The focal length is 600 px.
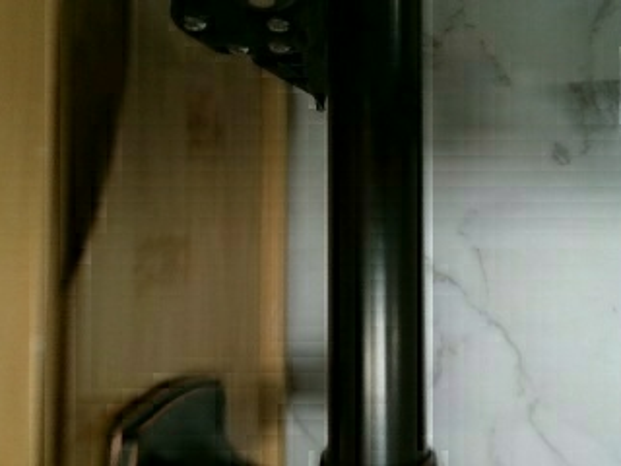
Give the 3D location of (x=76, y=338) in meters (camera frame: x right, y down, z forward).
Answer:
(-0.041, 0.019, 0.109)

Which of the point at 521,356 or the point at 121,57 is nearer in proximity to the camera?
the point at 121,57

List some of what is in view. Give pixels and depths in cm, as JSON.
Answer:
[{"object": "handle bar", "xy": [377, 241], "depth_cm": 12.2}]

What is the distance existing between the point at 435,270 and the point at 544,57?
0.083 m

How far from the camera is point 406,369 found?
12.2cm

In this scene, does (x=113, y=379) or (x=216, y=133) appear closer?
(x=113, y=379)

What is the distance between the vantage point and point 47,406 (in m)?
0.099

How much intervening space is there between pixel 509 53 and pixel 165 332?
0.148 m

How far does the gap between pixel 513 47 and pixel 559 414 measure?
126 mm

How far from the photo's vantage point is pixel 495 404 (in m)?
0.201

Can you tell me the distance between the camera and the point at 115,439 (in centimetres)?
11.9

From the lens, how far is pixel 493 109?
0.205 meters

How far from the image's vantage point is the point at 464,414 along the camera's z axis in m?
0.204

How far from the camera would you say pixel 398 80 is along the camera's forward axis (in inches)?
4.85

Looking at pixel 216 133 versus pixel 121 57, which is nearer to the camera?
pixel 121 57

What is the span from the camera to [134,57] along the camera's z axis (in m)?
0.129

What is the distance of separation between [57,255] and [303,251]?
12.3 centimetres

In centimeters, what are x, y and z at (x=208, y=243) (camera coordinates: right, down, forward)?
(-2.7, 0.3, 16.4)
